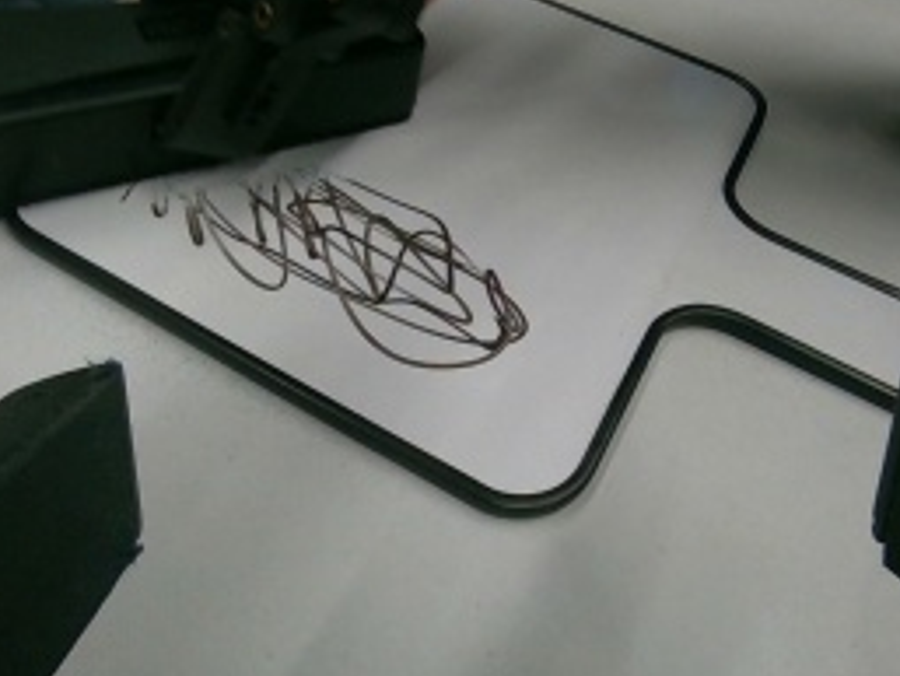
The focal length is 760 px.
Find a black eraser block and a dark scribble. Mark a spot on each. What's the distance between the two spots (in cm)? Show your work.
Black eraser block: at (57, 82), depth ≈ 17.7 cm
Dark scribble: at (344, 264), depth ≈ 19.3 cm
Gap across the image ≈ 7.7 cm
Depth gap = 19.3 - 17.7 = 1.6 cm
Straight-line distance = sqrt(gap across the image^2 + depth gap^2) = sqrt(7.7^2 + 1.6^2) = 7.9 cm
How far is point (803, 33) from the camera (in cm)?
31.8
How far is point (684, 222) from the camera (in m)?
0.223
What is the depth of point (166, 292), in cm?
18.1
